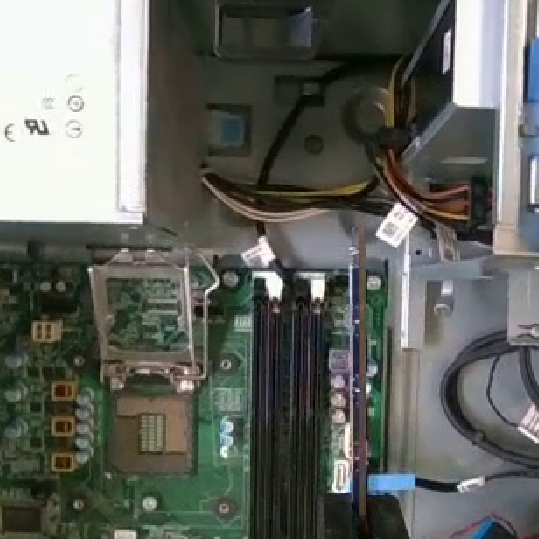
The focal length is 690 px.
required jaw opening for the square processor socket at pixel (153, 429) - 1.6 inches
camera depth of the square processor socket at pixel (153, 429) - 14.0 inches
